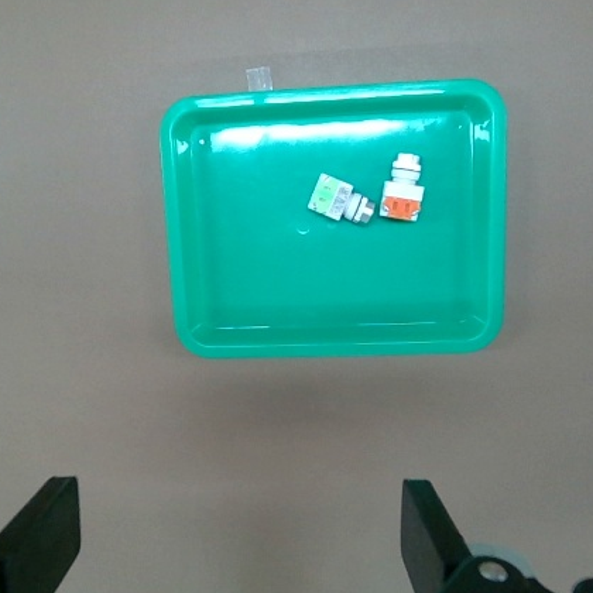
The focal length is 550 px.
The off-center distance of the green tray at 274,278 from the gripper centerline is 0.7cm right.
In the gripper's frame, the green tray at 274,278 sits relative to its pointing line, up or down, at 3.1cm up.
